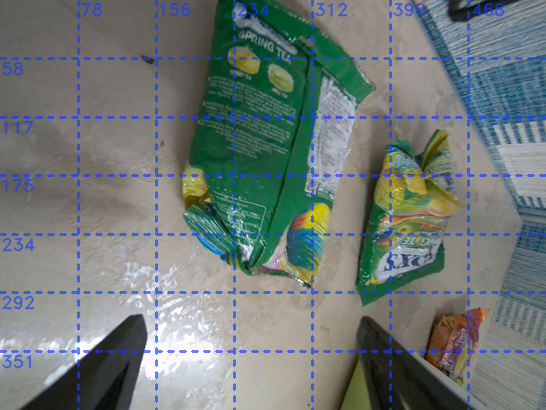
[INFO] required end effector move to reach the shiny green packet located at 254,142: 0.2 in to the right; 2.2 in up; 2.6 in forward.
